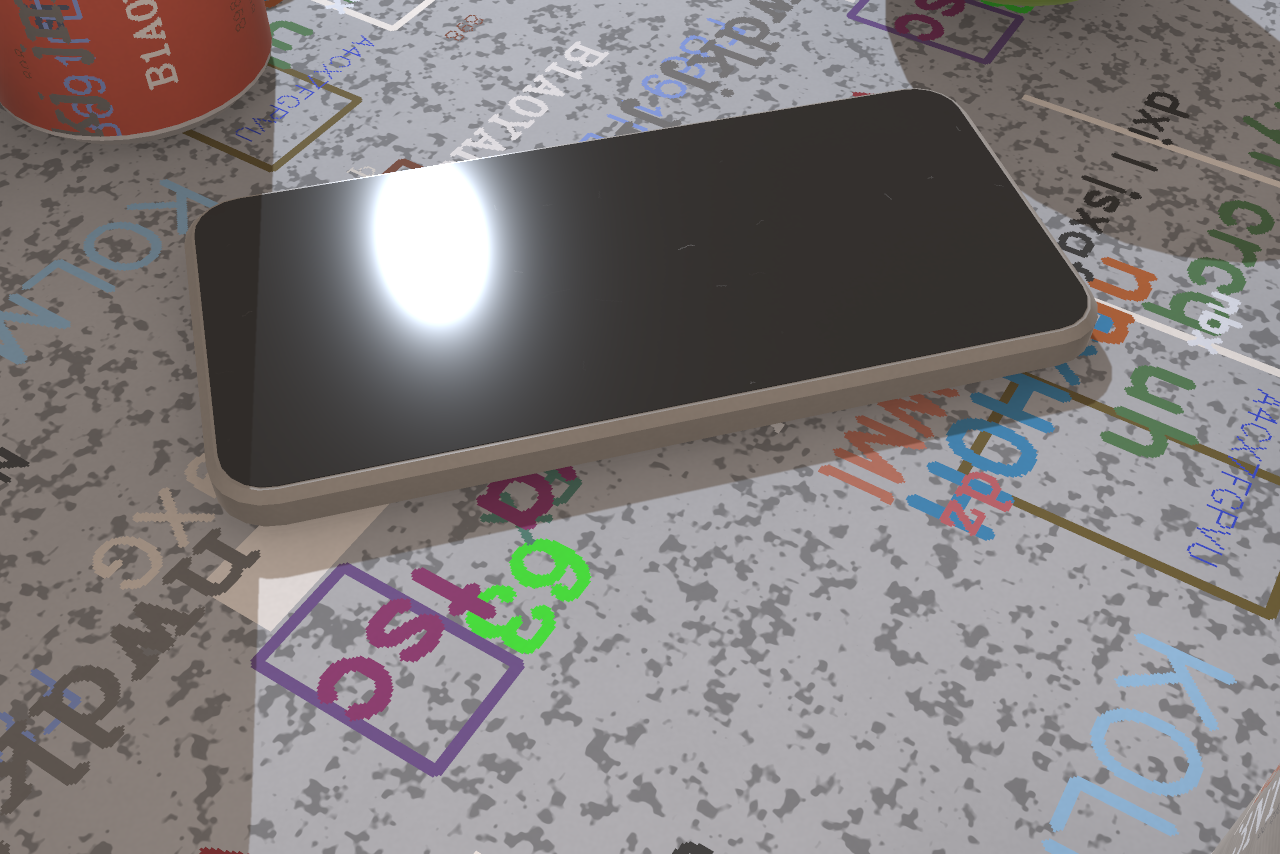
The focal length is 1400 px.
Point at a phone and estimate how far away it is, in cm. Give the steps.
Location: (611, 300)
Edge pixels: (197, 374), (1029, 203)
Apparent size = √((1029 - 197)² + (374 - 203)²) = 849 px
True size ≈ 14.0 cm
Depth = focal length × true size / apparent size = 1400 × 14.0 / 849 = 23.1 cm
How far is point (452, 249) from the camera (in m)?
0.232
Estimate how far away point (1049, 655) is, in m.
0.192
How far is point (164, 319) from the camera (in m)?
0.232
